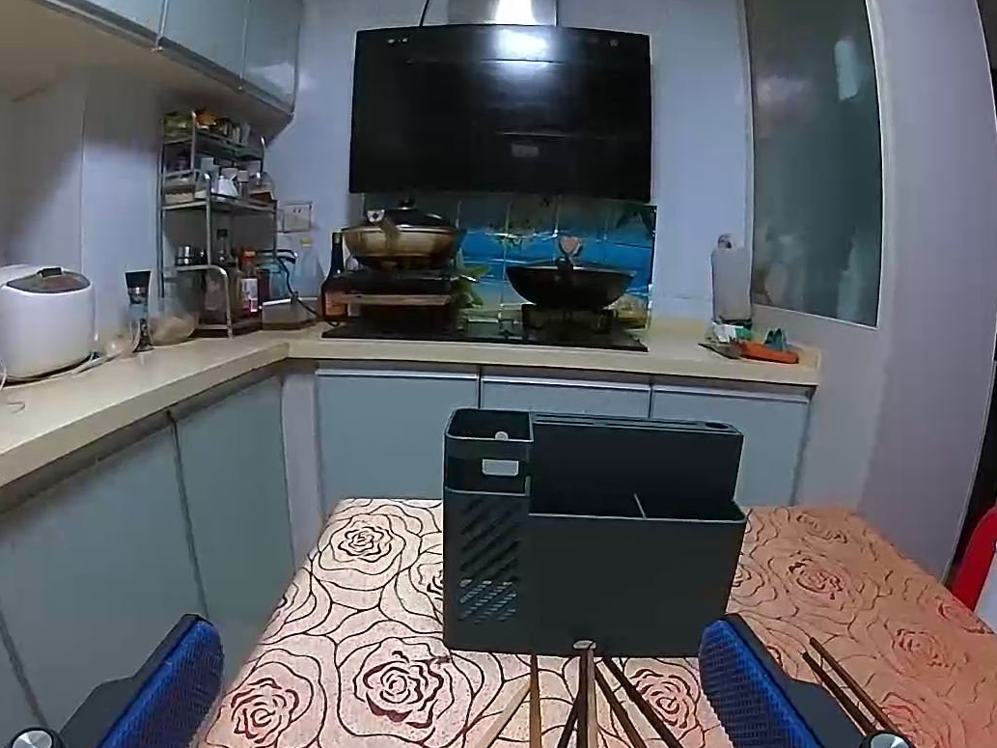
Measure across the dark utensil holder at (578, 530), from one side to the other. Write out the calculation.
Actual size ≈ 15.9 cm
Opposite edges: (590, 638), (596, 418)
Size in pixels = √((596 − 590)² + (638 − 418)²) = 220 px
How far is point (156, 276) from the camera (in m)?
1.337
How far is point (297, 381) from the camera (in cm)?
130.7
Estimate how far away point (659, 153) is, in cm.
154.5
